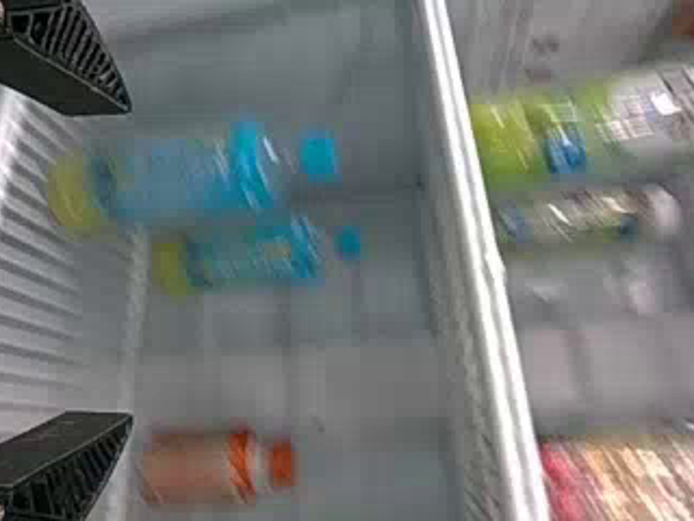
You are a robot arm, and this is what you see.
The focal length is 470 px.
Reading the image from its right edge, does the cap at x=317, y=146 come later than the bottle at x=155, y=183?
no
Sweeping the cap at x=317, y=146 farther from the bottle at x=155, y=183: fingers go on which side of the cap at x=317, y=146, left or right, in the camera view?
left
